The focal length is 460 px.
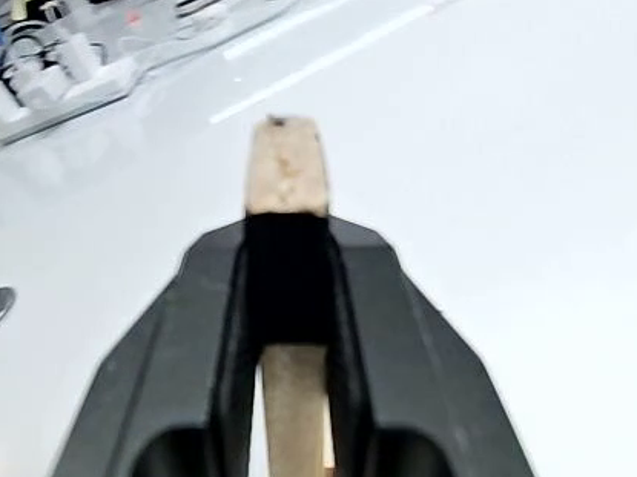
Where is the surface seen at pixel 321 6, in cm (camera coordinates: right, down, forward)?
(0.4, -32.3, 63.7)

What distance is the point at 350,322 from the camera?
0.223 ft

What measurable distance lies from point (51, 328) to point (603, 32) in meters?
0.435

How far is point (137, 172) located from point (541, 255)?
0.352m

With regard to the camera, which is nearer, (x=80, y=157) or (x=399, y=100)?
(x=399, y=100)

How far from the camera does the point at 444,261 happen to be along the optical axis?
0.789ft

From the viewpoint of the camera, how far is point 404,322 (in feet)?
0.224

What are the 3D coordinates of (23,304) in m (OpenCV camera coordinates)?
(-0.217, 0.049, 0.326)

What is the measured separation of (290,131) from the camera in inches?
3.48

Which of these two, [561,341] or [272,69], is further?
[272,69]

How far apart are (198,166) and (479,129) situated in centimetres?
22.7

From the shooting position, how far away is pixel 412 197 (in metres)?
0.284

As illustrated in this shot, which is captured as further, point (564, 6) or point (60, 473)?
point (564, 6)

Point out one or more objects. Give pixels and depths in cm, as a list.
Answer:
- short crossbar (290,163): 8.1 cm

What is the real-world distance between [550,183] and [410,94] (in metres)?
0.152

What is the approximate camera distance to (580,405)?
0.575 ft

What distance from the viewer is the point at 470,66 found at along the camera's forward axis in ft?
1.226

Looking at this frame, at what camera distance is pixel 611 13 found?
1.194 feet
